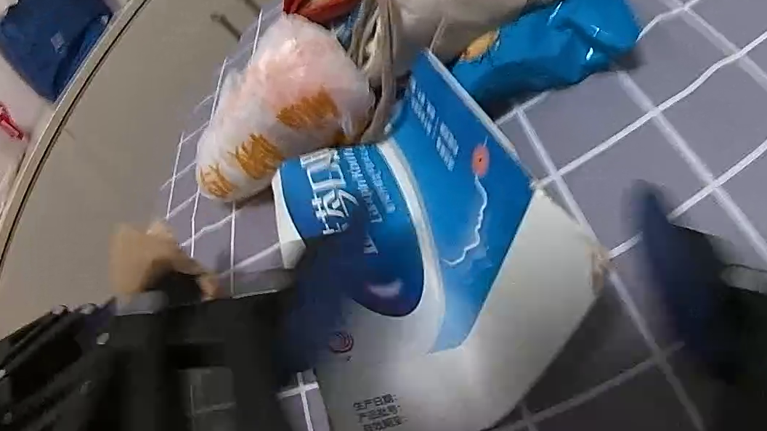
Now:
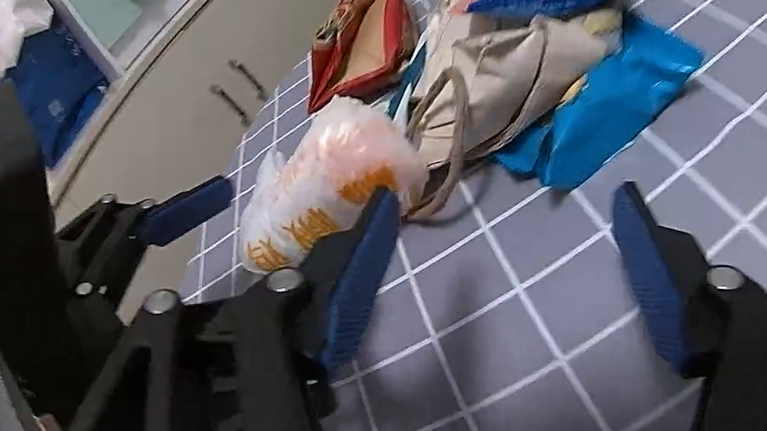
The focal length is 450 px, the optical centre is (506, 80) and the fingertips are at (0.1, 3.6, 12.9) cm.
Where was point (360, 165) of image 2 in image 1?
[296, 88]
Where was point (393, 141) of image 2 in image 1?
[332, 65]
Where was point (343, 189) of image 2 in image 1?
[282, 113]
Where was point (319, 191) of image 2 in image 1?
[259, 115]
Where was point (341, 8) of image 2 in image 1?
out of view
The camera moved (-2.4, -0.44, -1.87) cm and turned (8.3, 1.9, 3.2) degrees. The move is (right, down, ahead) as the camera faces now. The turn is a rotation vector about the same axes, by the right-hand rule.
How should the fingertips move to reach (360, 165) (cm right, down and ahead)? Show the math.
In image 1: (296, 88)
Lens distortion: too large to triangulate
Depth by eye ≈ 16.9 cm
Right of the camera ≈ -5.8 cm
Down from the camera ≈ 3.4 cm
Offset = (right, down, depth) - fingertips = (-5.8, 3.4, 16.9) - (0.1, 3.6, 12.9) = (-5.9, -0.2, 4.0) cm
Between the fingers? no
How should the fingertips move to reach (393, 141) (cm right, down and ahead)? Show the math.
In image 1: (332, 65)
Lens distortion: small
With the camera's turn undone = (332, 65) rotated by (-8.3, -1.9, -3.2) degrees = (315, 141)
Shift in x = 315 - 393 = -78 px
Pixels from centre = 315 - 506 = -191 px
Depth = (focal length * move right - pixels from centre * move ahead) / shift = (450 * (-2.4) - (-191) * (-1.87)) / (-78) = (-1080 - 357.17) / (-78) = -1437.17 / (-78) = 18.4 cm
Right of the camera ≈ -4.8 cm
Down from the camera ≈ 2.6 cm
Offset = (right, down, depth) - fingertips = (-4.8, 2.6, 18.4) - (0.1, 3.6, 12.9) = (-4.9, -1.0, 5.5) cm
Between the fingers? no
